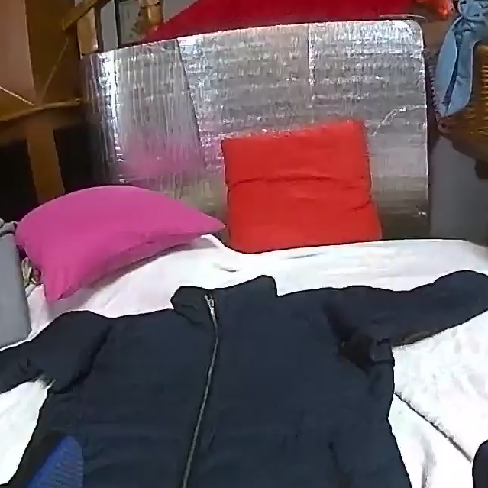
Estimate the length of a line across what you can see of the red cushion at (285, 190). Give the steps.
Physical size ≈ 39.2 cm
Endpoints: (228, 199), (370, 178)
Apparent size = √((370 − 228)² + (199 − 178)²) = 144 px
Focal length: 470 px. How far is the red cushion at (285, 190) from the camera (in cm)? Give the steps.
Distance = focal length × physical size ÷ apparent size = 470 × 39.2 ÷ 144 = 127.9 cm
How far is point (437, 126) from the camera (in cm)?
117.0
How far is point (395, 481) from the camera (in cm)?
44.9
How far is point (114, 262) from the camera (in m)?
0.913
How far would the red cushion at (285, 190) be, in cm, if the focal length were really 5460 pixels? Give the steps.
Distance = focal length × physical size ÷ apparent size = 5460 × 39.2 ÷ 144 = 1486.3 cm
